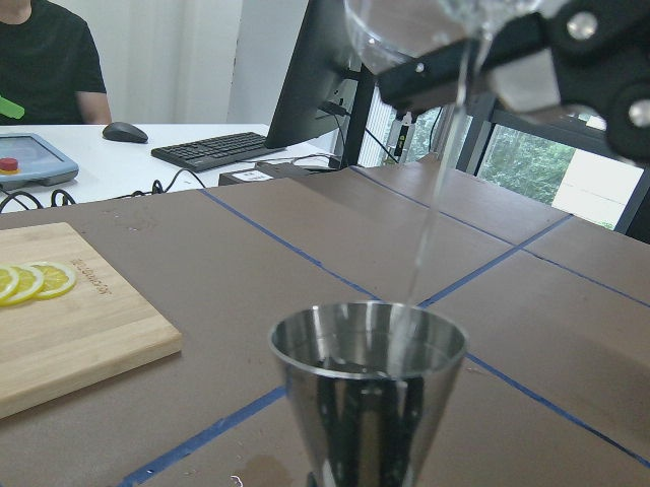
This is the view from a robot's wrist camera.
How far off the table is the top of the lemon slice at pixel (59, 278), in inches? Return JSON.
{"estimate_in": 0.9}
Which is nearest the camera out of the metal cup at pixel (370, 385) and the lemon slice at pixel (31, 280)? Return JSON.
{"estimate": "metal cup"}
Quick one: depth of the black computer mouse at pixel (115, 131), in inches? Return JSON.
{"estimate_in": 46.8}
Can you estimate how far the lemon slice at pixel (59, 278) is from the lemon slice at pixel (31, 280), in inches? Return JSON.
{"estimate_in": 0.9}
